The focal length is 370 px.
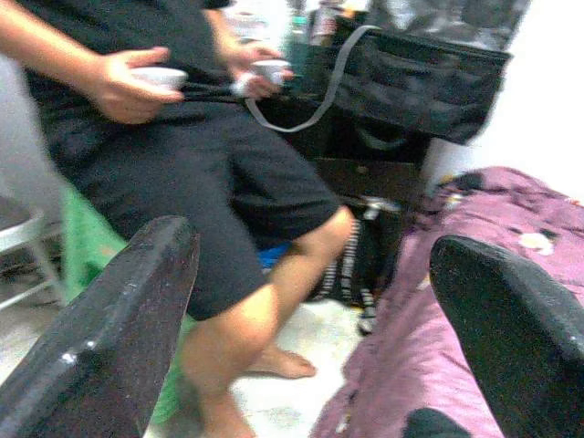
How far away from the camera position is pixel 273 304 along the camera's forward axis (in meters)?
0.545

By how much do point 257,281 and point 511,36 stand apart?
1074mm

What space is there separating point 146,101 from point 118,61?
2.34 inches

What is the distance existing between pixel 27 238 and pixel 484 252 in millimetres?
967

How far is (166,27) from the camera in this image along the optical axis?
0.582m

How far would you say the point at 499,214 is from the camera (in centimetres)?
106.0

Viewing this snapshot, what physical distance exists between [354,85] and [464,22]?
0.471 metres

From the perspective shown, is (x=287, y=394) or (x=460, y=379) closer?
(x=460, y=379)

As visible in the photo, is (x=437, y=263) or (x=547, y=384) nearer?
(x=547, y=384)

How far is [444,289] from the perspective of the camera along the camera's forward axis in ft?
0.317

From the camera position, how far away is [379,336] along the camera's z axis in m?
1.090

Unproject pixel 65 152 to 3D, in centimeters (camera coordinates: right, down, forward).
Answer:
(-33.9, -9.5, 54.7)

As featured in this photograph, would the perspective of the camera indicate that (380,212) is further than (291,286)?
Yes

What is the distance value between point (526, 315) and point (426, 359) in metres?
0.600

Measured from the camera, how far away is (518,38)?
3.595 feet

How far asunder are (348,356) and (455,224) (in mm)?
486

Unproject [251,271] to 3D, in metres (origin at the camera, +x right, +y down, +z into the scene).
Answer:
(-0.062, 0.078, 0.533)

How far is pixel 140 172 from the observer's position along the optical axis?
52.8 centimetres

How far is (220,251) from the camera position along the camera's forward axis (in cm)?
52.3

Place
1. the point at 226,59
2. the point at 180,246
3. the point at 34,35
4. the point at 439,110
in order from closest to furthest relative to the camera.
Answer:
the point at 180,246 → the point at 34,35 → the point at 226,59 → the point at 439,110

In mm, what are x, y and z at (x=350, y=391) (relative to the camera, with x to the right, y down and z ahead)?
(144, 442, 939)

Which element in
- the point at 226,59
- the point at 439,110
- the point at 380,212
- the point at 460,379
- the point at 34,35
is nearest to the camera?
the point at 34,35

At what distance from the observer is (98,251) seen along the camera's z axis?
0.760m
